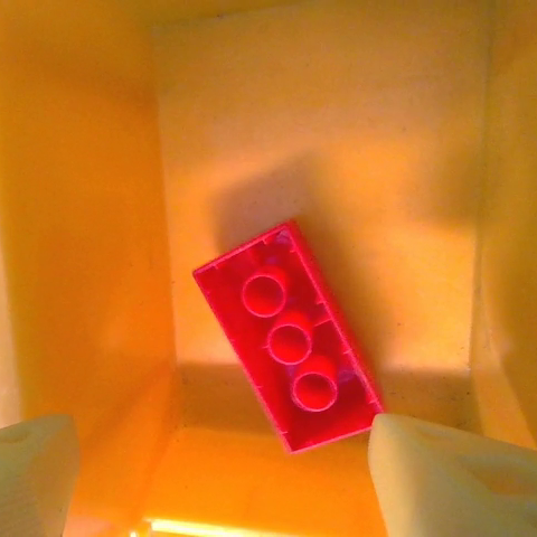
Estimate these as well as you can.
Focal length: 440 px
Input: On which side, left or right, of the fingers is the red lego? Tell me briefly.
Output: From what I can see, right.
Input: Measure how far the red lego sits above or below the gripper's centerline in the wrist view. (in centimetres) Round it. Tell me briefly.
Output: 1 cm up.
